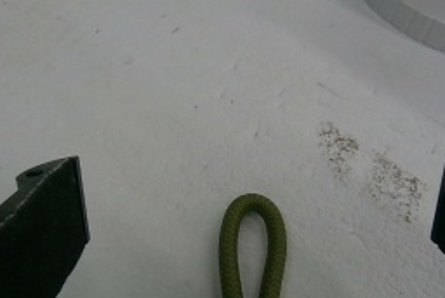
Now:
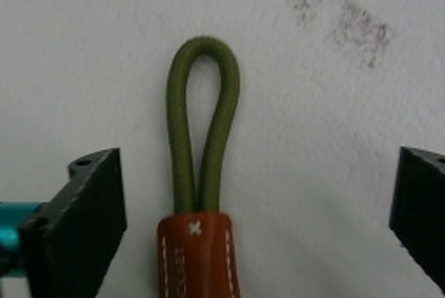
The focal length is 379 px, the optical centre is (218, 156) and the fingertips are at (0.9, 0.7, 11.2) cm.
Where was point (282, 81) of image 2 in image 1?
[325, 235]
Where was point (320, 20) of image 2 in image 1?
[355, 173]
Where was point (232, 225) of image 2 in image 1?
out of view
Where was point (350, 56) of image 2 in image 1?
[386, 210]
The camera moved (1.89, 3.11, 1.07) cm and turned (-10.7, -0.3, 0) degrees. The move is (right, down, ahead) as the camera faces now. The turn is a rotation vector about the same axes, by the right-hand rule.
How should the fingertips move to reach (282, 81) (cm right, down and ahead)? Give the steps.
Same point in image 1: (325, 235)
Lens distortion: small
Corrected for the turn = (325, 235) rotated by (10.7, 0.3, 0) degrees = (325, 163)
Parallax in y = 163 - 81 = 82 px
Pixels from centre = 163 - 156 = 7 px
Depth = (focal length * move down - pixels from centre * move ahead) / parallax = (379 * 3.11 - 7 * 1.07) / 82 = (1178.69 - 7.49) / 82 = 1171.2 / 82 = 14.3 cm
Right of the camera = (x - centre x) * depth / focal length = (282 - 218) * 14.3 / 379 = 2.4 cm
Down from the camera = (y - centre y) * depth / focal length = (81 - 156) * 14.3 / 379 = -2.8 cm
Offset = (right, down, depth) - fingertips = (2.4, -2.8, 14.3) - (0.9, 0.7, 11.2) = (1.5, -3.5, 3.1) cm
Is that point where the fingertips would close? no
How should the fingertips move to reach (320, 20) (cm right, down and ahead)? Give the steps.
Same point in image 1: (355, 173)
Lens distortion: small
Corrected for the turn = (355, 173) rotated by (10.7, 0.3, 0) degrees = (359, 102)
Parallax in y = 102 - 20 = 82 px
Pixels from centre = 102 - 156 = -54 px
Depth = (focal length * move down - pixels from centre * move ahead) / parallax = (379 * 3.11 - (-54) * 1.07) / 82 = (1178.69 - (-57.78)) / 82 = 1236.47 / 82 = 15.1 cm
Right of the camera = (x - centre x) * depth / focal length = (320 - 218) * 15.1 / 379 = 4.1 cm
Down from the camera = (y - centre y) * depth / focal length = (20 - 156) * 15.1 / 379 = -5.4 cm
Offset = (right, down, depth) - fingertips = (4.1, -5.4, 15.1) - (0.9, 0.7, 11.2) = (3.2, -6.1, 3.9) cm
Is that point where the fingertips would close? no
